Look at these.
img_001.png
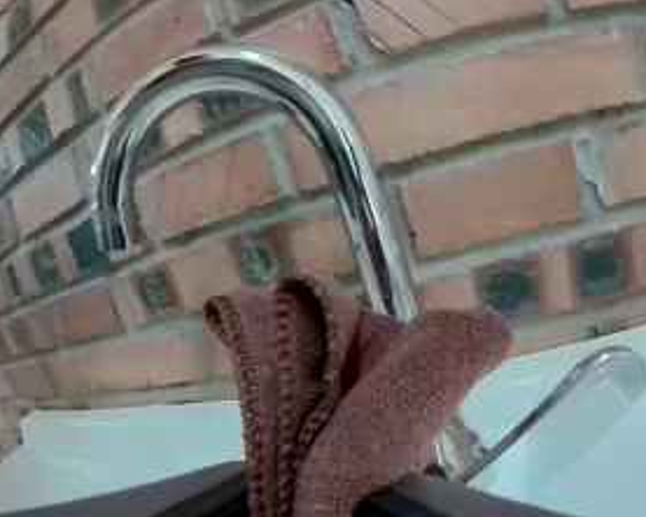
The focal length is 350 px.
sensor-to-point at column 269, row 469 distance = 8.0 centimeters.
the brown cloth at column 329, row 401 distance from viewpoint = 8.8 centimeters.
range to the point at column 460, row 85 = 19.6 centimeters.
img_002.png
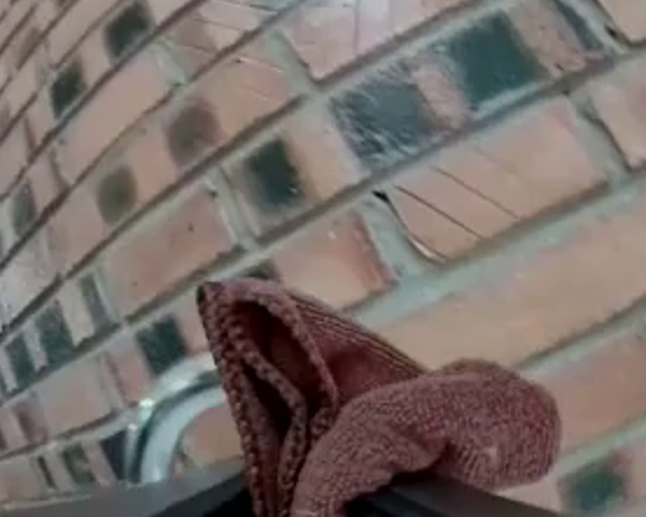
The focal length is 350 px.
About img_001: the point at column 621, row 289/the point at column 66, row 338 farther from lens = The point at column 66, row 338.
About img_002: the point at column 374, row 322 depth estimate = 19.0 centimeters.
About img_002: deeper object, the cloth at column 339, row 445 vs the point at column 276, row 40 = The point at column 276, row 40.
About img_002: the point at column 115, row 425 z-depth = 24.3 centimeters.
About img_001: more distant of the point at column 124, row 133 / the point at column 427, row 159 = The point at column 427, row 159.
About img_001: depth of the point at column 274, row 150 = 22.9 centimeters.
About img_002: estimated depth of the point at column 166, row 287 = 22.5 centimeters.
